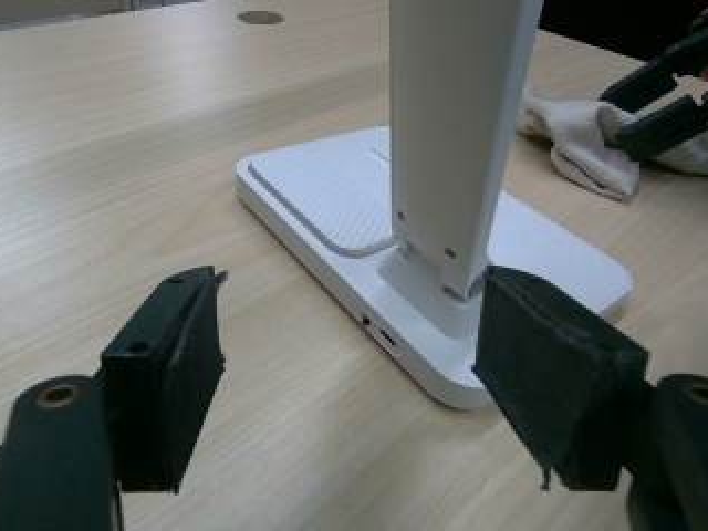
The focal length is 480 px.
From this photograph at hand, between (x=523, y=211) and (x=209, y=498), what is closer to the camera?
(x=209, y=498)

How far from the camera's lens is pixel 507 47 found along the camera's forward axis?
10.2cm

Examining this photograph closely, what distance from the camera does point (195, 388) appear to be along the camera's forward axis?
8.1cm

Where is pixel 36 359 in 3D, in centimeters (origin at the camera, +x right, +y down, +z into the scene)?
(-11.9, 3.5, 16.9)

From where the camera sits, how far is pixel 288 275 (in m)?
0.219

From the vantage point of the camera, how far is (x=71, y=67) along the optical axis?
36.2cm

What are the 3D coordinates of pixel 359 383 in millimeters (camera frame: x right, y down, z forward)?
(2, 45, 182)

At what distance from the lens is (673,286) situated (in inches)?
9.82

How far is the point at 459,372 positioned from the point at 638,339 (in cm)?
10.0

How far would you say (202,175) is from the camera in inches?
10.61

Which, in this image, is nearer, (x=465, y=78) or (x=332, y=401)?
(x=465, y=78)

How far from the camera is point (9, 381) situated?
161 mm

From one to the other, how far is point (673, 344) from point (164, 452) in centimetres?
22.4

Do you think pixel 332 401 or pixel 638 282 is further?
pixel 638 282

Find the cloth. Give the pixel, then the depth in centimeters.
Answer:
(596,149), 30.6 centimeters

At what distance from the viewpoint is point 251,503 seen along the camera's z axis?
0.144 metres

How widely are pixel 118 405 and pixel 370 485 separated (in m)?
0.108

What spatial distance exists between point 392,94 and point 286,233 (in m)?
0.098
